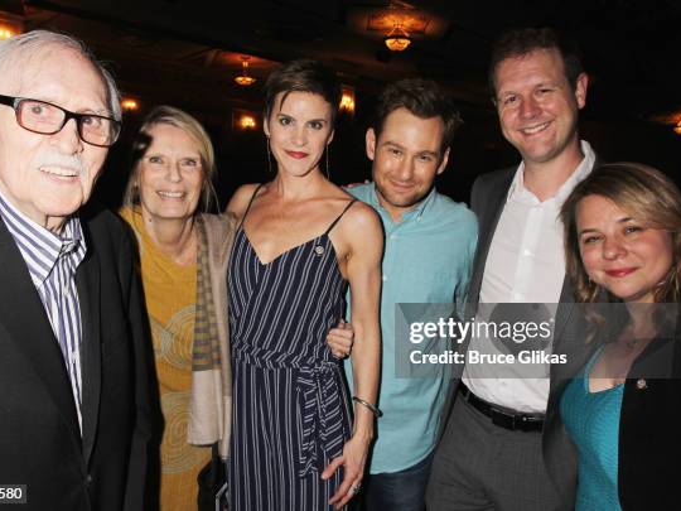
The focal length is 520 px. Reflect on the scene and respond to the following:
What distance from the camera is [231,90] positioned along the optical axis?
554 inches

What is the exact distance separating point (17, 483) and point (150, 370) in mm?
879

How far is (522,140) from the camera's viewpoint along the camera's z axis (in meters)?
2.16

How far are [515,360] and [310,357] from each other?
82cm

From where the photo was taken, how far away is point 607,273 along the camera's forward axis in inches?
66.2

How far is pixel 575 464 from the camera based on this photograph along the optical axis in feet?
6.10

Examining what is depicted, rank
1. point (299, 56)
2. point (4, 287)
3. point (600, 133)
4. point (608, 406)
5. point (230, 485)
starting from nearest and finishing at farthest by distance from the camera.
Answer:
point (4, 287), point (608, 406), point (230, 485), point (299, 56), point (600, 133)

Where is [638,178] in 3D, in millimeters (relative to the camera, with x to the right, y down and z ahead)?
(929, -240, 1642)

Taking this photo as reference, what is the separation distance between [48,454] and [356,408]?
42.6 inches

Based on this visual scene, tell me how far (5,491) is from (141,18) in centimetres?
810

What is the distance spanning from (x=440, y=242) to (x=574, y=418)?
2.72ft

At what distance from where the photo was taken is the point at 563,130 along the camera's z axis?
213cm

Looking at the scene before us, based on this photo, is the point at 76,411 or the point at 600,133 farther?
the point at 600,133

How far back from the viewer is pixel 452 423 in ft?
7.47

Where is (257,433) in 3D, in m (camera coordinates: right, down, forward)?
(-0.31, 0.66, 1.90)

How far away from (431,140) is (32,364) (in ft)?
5.29

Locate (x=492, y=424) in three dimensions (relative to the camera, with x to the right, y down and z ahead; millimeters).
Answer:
(618, 688, 2127)

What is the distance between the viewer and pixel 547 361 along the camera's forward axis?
6.77 feet

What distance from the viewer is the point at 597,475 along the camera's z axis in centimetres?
161

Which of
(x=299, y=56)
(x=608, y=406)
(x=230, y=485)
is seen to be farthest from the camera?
(x=299, y=56)

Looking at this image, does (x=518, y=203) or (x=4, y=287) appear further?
(x=518, y=203)

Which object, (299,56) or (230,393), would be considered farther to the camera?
(299,56)

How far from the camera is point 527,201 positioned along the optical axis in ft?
7.14
